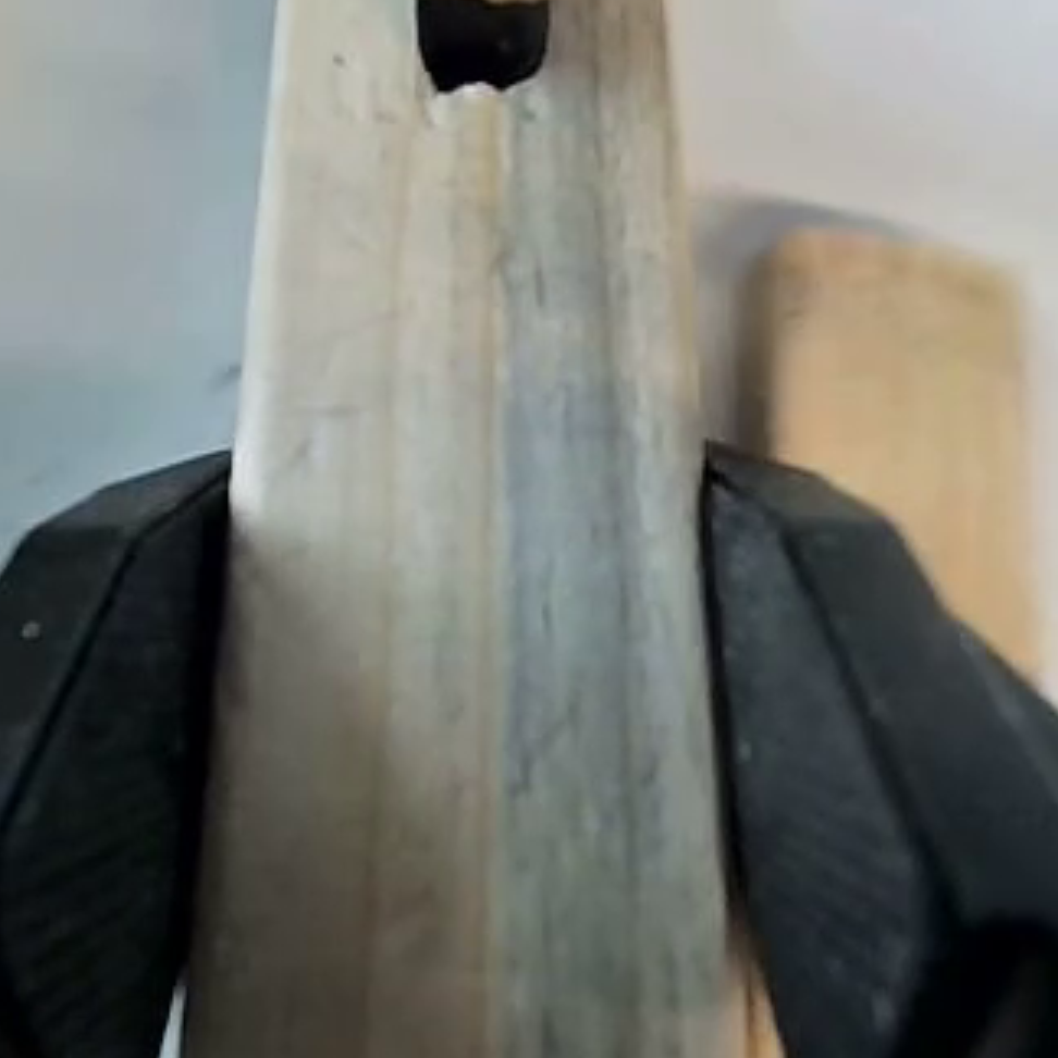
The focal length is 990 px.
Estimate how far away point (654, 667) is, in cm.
8.0
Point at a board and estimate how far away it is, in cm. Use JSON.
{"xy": [462, 899], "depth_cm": 7.4}
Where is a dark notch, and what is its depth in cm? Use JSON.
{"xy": [475, 40], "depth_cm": 9.3}
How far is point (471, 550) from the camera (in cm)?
8.3
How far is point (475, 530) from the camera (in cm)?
8.3
